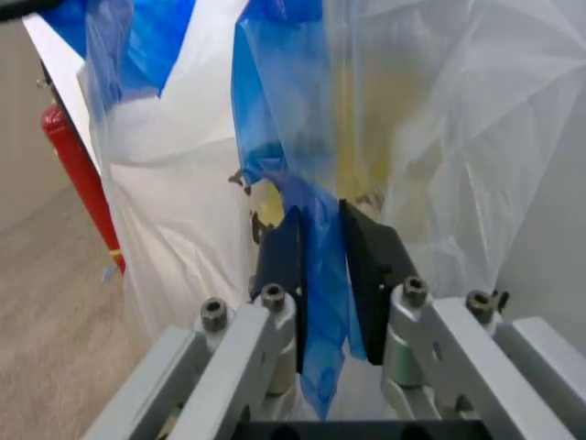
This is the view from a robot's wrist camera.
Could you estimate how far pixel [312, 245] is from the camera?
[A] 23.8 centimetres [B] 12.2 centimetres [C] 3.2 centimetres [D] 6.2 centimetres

B

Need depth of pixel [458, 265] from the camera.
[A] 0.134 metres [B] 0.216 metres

B

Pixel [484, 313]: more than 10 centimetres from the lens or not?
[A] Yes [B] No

B

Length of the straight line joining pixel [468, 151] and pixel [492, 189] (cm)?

2.4 centimetres.

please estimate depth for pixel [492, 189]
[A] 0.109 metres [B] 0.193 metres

B

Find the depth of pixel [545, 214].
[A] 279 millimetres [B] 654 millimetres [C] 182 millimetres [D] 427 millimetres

C

